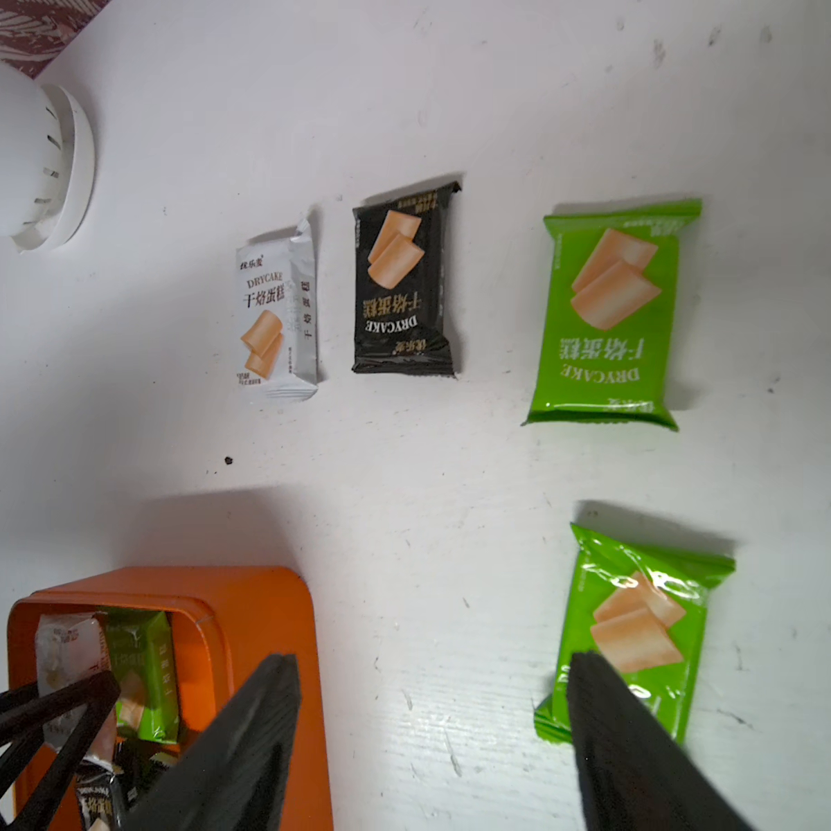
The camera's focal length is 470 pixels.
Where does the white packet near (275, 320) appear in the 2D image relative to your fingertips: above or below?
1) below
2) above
2
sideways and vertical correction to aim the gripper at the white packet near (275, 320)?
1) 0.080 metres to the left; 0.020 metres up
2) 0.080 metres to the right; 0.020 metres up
1
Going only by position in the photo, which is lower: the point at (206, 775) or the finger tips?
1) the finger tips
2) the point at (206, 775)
2
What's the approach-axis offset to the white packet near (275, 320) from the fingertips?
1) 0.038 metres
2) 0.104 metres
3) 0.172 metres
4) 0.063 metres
3
